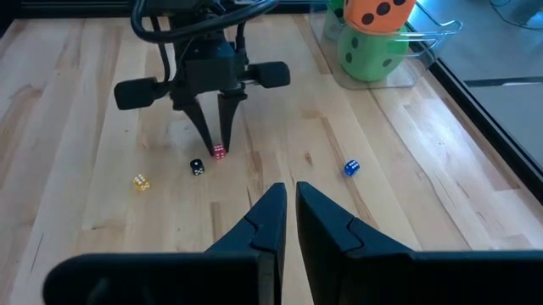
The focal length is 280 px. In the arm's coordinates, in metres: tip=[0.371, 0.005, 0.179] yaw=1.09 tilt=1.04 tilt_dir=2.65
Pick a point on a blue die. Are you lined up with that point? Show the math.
Blue die: at (350, 168)
Spot straight below the gripper: (276, 299)
Offset right in the image ≈ 0.092 m
Offset up in the image ≈ 0.145 m
Image right, in the arm's axes = (cos(yaw), sin(yaw)) = (cos(1.09), sin(1.09)) = (0.462, 0.887)
Image up, in the arm's axes = (-sin(yaw), cos(yaw)) = (-0.887, 0.462)
Move = offset right × image right + offset up × image up = 0.092 × (0.462, 0.887) + 0.145 × (-0.887, 0.462) = (-0.086, 0.149) m
Goal = tip + move = (0.371, 0.005) + (-0.086, 0.149) = (0.285, 0.154) m
Length of the move = √((-0.086)² + 0.149²) = 0.172 m
Lined up (within 0.02 m)? 0.172 ≥ 0.02, so no
